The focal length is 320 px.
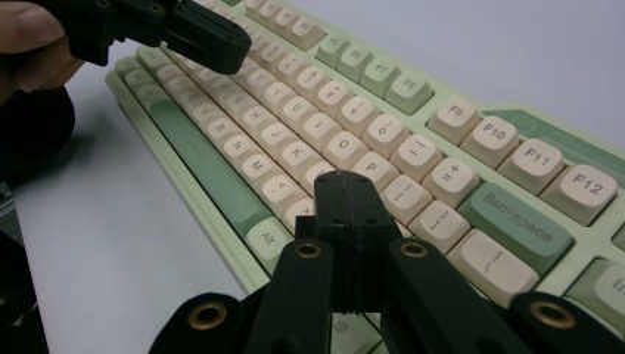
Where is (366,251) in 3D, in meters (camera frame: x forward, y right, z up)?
(0.074, 0.013, -0.017)

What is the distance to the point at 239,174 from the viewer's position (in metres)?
0.168

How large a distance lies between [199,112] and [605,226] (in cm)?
19.8

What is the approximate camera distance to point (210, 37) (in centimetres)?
16.2

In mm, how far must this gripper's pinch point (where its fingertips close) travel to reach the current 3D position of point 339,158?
45

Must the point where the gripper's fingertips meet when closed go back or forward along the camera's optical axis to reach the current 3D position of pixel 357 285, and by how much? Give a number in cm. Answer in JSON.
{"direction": "back", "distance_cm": 3.7}

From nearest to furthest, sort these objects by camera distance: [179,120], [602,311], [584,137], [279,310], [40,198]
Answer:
[279,310], [602,311], [584,137], [179,120], [40,198]

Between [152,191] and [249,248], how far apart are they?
0.096m

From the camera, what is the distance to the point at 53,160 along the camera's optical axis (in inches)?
9.31

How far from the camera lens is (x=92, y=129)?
248 millimetres

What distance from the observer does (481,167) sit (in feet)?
0.454

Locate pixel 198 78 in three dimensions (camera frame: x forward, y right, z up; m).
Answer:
(0.212, -0.075, 0.065)

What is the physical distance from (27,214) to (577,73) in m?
0.363

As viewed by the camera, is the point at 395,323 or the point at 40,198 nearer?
the point at 395,323

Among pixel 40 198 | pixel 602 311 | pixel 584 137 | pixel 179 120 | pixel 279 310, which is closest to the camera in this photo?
pixel 279 310

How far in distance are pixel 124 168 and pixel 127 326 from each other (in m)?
0.106

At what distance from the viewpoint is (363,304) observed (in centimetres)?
7.5

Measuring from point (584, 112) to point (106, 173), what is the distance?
0.980ft

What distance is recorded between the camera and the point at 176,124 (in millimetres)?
192

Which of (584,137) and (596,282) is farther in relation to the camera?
(584,137)

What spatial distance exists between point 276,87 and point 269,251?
99 mm

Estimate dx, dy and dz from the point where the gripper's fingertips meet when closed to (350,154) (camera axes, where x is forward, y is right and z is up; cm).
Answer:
(4.1, 0.9, 1.7)

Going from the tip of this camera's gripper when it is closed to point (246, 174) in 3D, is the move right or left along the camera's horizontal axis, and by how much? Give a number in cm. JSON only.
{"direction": "left", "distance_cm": 4.1}

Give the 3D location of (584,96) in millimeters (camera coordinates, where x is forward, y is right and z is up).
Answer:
(184, 158, 46)

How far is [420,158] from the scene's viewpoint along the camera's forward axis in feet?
0.463

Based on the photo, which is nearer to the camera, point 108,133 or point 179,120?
point 179,120

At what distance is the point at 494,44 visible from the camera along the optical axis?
0.722 ft
